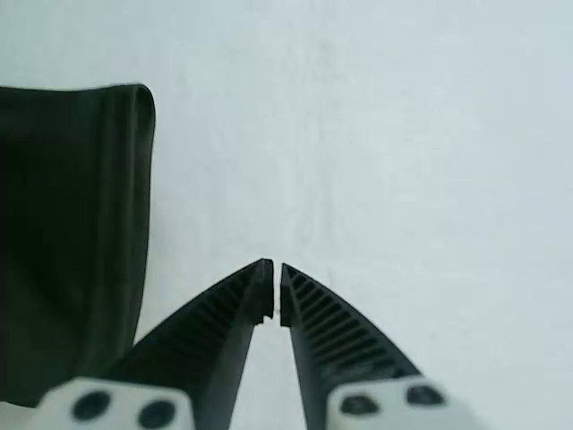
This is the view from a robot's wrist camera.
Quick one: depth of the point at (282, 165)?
I'd estimate 23.7 centimeters.
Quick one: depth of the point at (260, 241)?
I'd estimate 22.6 centimeters.
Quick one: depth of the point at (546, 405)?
I'd estimate 23.5 centimeters.
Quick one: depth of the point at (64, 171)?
I'd estimate 20.7 centimeters.
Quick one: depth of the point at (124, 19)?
I'd estimate 23.6 centimeters.
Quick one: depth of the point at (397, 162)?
I'd estimate 25.1 centimeters.
